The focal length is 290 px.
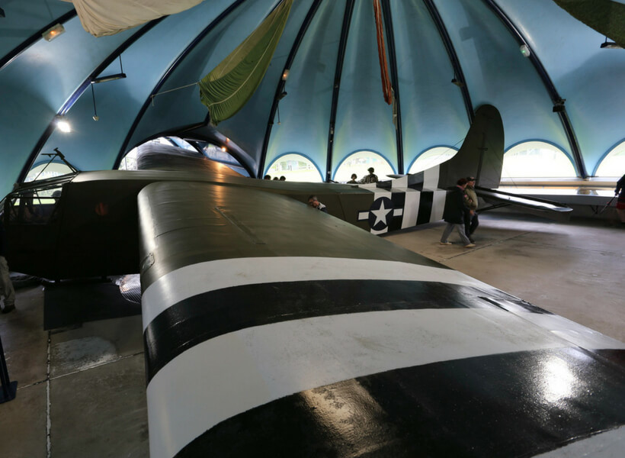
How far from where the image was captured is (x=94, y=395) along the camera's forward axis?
2.29 meters

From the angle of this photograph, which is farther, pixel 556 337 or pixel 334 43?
pixel 334 43

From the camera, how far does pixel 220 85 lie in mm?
7863

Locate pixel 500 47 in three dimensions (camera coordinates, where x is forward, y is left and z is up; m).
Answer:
(12.32, -8.06, 7.77)

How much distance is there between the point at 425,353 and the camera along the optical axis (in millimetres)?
841

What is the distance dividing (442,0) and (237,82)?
33.3 feet

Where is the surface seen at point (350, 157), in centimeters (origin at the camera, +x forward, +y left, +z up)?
(1972, -259, 490)

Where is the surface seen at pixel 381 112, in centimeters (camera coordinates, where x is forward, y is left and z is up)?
(1709, -411, 692)

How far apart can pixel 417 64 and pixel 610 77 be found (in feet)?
24.5

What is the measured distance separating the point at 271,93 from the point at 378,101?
6.11 m

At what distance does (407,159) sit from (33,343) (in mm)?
18329

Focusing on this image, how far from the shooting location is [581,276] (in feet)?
13.8

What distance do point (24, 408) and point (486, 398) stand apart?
3.12 metres

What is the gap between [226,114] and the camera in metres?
8.90

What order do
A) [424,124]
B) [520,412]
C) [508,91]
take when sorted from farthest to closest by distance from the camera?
[424,124] → [508,91] → [520,412]

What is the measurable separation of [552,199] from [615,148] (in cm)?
577

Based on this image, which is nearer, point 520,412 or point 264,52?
point 520,412

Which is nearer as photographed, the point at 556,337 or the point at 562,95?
the point at 556,337

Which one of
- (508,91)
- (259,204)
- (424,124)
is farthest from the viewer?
(424,124)

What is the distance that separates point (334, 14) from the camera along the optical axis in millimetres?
13406

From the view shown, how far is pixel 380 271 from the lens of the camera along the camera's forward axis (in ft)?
5.30

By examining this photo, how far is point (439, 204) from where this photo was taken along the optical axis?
7352 millimetres

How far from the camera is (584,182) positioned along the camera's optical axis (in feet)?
38.2
